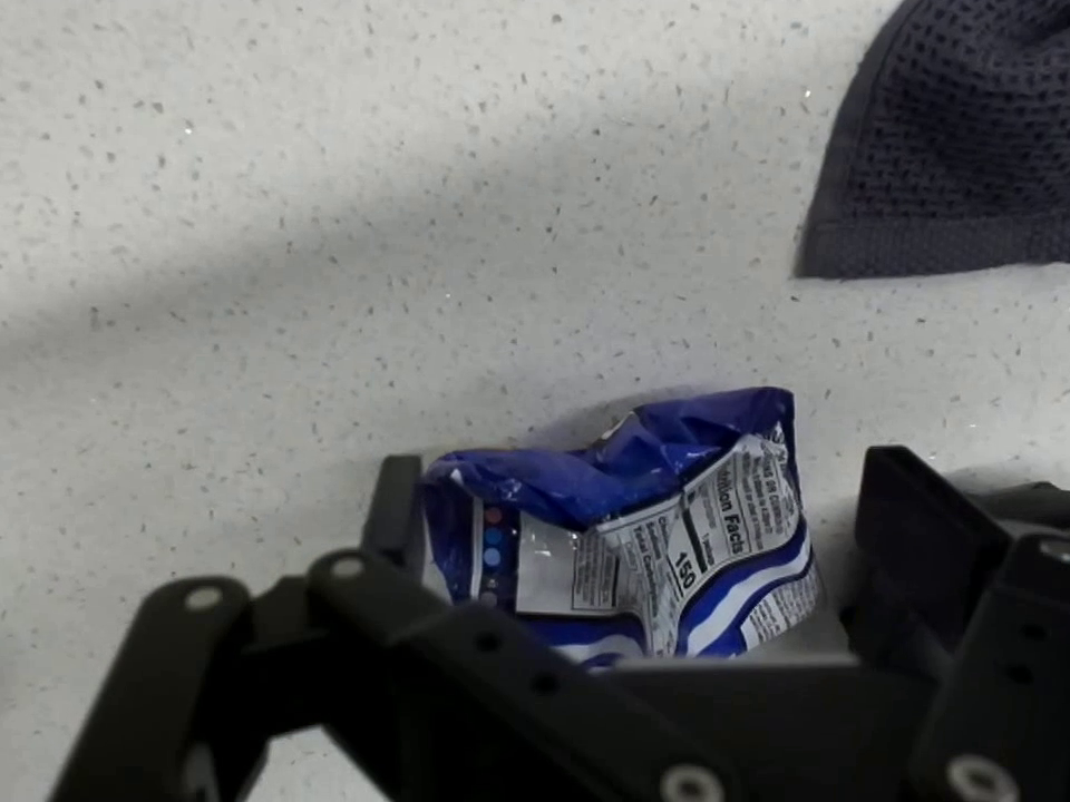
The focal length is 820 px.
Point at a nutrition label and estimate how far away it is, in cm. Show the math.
Pixel: (721, 531)
Opposite edges: (634, 590), (796, 492)
Size in the image = sqrt((796 - 634)**2 + (590 - 492)**2) = 189 px
True size ~ 5.7 cm
Distance = focal length * true size / size in the image = 820 * 5.7 / 189 = 24.7 cm
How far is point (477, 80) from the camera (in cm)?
22.2
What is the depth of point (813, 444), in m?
0.282
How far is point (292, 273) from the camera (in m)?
0.242
